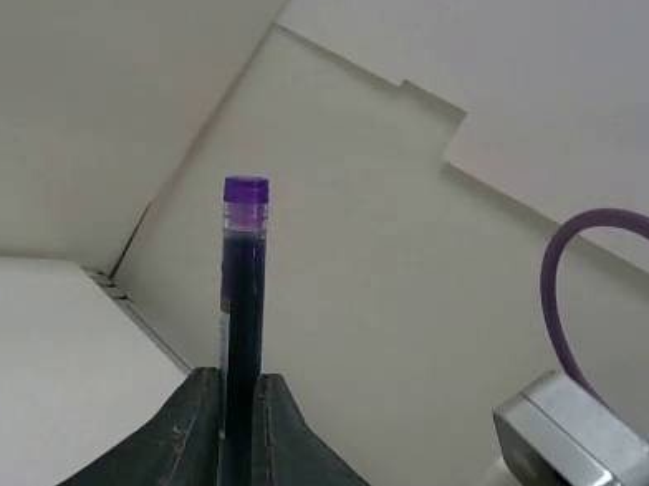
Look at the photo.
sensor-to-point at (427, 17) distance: 82.9cm
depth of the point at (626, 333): 71.0cm
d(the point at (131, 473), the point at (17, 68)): 67.6cm
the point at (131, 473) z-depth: 8.1cm
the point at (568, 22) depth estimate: 76.6cm
